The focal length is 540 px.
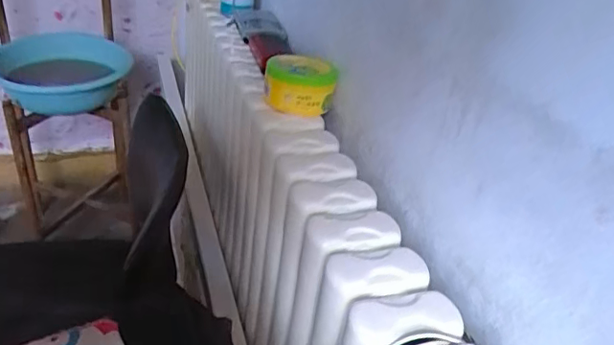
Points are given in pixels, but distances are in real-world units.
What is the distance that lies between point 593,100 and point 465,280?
0.21m

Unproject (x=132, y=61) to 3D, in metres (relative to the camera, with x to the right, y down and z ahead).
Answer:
(-0.453, -0.287, 1.404)

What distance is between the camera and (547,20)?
15.67 inches

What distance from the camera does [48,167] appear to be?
1770mm

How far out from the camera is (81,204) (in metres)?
1.65

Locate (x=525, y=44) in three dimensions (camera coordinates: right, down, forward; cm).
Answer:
(16.9, -9.9, 41.8)

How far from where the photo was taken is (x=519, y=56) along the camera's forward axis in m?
0.42

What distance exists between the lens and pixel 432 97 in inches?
21.24

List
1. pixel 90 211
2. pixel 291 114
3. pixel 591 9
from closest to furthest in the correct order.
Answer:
pixel 591 9
pixel 291 114
pixel 90 211

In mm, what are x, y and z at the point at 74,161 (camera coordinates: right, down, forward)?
(-741, -35, 1722)

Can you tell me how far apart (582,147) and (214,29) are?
682 millimetres

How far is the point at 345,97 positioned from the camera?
2.439ft

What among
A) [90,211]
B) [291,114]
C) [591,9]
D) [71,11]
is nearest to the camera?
[591,9]

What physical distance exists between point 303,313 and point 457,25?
32.6 centimetres

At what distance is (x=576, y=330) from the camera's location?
1.228 feet

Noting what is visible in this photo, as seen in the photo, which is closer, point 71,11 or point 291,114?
point 291,114

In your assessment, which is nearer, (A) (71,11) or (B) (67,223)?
(A) (71,11)

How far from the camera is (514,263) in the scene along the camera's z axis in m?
0.43

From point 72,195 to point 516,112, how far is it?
4.943 ft

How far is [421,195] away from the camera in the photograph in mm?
565

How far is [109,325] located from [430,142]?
1.125ft

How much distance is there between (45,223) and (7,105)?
554mm
